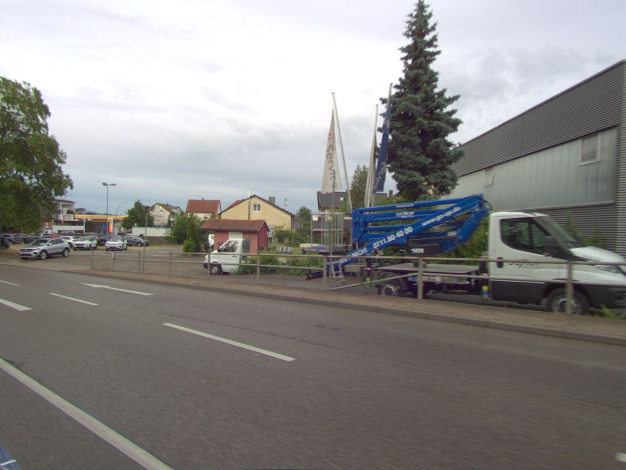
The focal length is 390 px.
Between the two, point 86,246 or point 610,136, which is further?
point 86,246

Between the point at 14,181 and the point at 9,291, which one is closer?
the point at 9,291

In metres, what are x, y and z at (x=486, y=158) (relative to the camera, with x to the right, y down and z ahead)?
(9.33, -4.00, 21.84)

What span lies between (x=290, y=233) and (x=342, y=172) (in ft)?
146

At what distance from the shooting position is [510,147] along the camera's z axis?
767 inches

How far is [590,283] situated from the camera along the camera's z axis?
647cm

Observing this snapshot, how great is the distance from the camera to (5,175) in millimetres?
31419

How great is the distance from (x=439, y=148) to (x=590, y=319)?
11.6 m

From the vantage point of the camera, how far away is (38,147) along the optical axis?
32034 millimetres

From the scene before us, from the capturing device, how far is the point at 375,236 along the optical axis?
11616 millimetres

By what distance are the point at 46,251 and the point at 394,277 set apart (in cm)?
3087

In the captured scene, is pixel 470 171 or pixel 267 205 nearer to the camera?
pixel 470 171

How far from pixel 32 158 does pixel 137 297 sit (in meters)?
33.3

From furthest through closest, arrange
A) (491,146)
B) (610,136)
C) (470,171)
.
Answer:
(470,171) > (491,146) > (610,136)

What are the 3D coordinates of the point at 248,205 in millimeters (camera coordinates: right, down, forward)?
(-10787, -4741, 64465)

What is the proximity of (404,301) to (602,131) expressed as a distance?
10.8 meters

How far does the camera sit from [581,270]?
770 centimetres

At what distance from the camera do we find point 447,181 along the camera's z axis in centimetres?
1640

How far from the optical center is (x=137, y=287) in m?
12.3

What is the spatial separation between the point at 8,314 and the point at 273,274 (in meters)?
12.2

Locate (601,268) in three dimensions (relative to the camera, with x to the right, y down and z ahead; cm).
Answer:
(526, 59, 754)

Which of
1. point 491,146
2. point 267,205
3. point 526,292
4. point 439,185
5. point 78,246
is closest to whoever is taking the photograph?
point 526,292

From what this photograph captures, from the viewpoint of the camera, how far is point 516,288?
8324 millimetres
